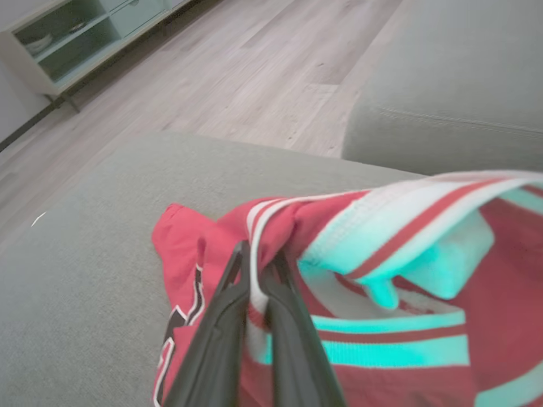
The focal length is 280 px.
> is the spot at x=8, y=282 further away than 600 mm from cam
Nope.
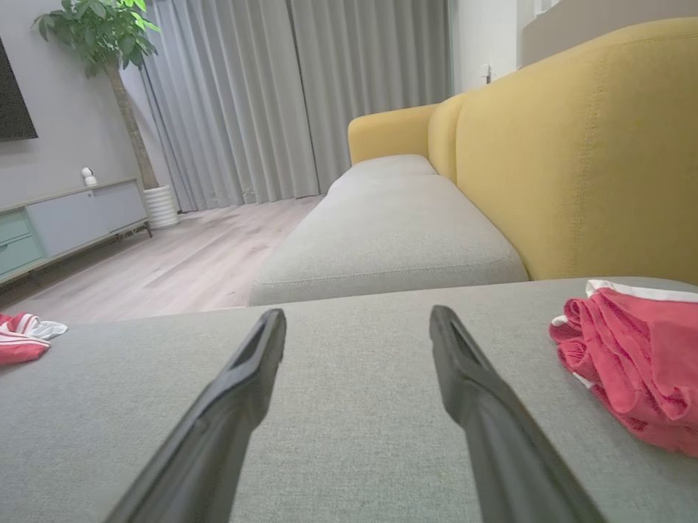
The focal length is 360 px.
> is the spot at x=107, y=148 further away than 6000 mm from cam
Nope.
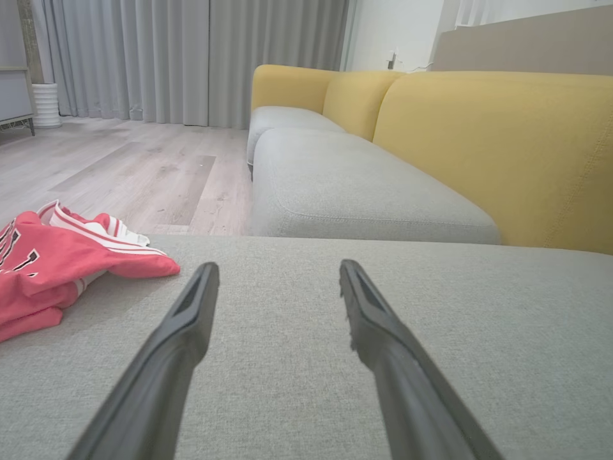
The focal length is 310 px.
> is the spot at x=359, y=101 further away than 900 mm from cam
Yep.
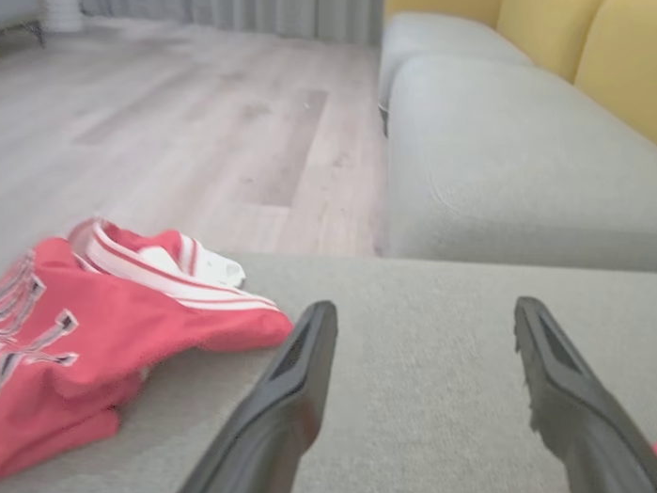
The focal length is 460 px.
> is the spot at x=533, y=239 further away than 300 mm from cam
Yep.
